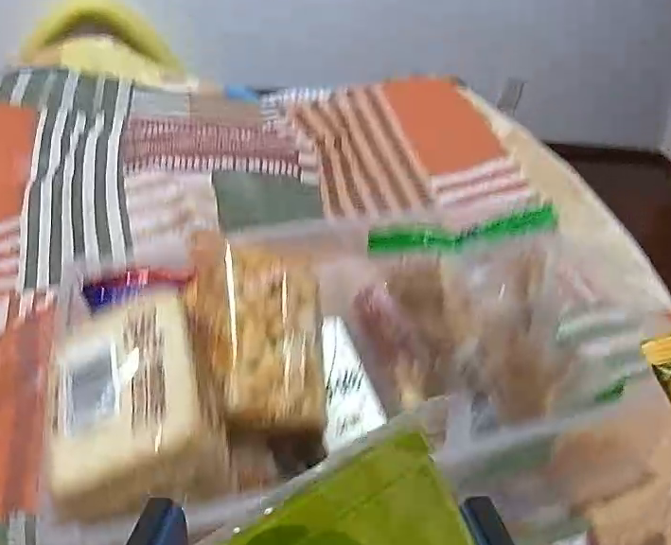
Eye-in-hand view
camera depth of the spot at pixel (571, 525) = 21.9 cm
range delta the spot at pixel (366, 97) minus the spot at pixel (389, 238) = 47.0 cm
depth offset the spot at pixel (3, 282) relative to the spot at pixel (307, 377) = 22.7 cm
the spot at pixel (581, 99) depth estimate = 191.9 cm
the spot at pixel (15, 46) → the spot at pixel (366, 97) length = 105.5 cm
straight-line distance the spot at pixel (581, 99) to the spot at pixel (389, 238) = 198.8 cm
